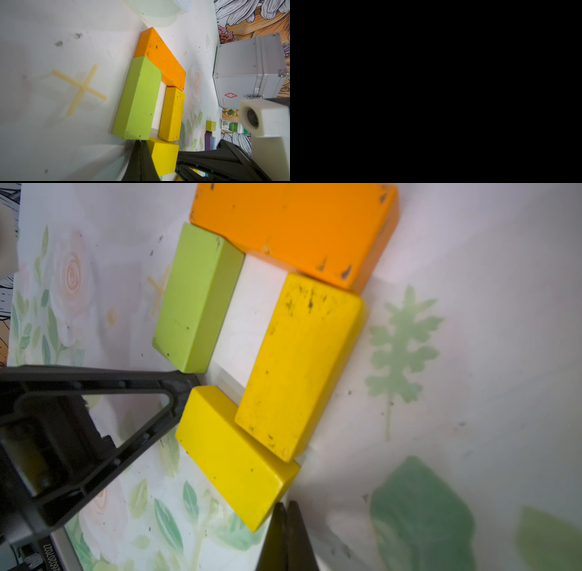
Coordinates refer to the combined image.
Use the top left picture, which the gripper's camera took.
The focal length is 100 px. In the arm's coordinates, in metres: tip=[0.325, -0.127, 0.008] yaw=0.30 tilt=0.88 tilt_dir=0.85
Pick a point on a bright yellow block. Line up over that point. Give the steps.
Bright yellow block: at (164, 158)
Spot straight below the gripper: (138, 143)
Error right in the picture ~ 0.023 m
Error up in the picture ~ -0.021 m
Picture right, in the arm's axes = (cos(yaw), sin(yaw)) = (cos(0.30), sin(0.30)) = (0.955, 0.296)
Picture up, in the arm's axes = (-sin(yaw), cos(yaw)) = (-0.296, 0.955)
Move = error right * picture right + error up * picture up = 0.023 * (0.955, 0.296) + (-0.021) * (-0.296, 0.955) = (0.028, -0.013) m
Goal = tip + move = (0.325, -0.127) + (0.028, -0.013) = (0.353, -0.140) m
Distance to move = sqrt(0.028**2 + (-0.013)**2) = 0.031 m
Lined up before the move (within 0.02 m)? 0.031 >= 0.02, so no
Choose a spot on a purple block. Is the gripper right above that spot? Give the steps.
Purple block: at (208, 140)
Spot straight below the gripper: (138, 143)
Error right in the picture ~ 0.273 m
Error up in the picture ~ -0.108 m (as if seen from straight overhead; perspective puts the point's pixel above the landing spot)
Picture right, in the arm's axes = (cos(yaw), sin(yaw)) = (cos(0.30), sin(0.30)) = (0.955, 0.296)
Picture up, in the arm's axes = (-sin(yaw), cos(yaw)) = (-0.296, 0.955)
Move = error right * picture right + error up * picture up = 0.273 * (0.955, 0.296) + (-0.108) * (-0.296, 0.955) = (0.293, -0.022) m
Goal = tip + move = (0.325, -0.127) + (0.293, -0.022) = (0.618, -0.149) m
Distance to move = sqrt(0.293**2 + (-0.022)**2) = 0.294 m
Lined up (within 0.02 m)? 0.294 >= 0.02, so no
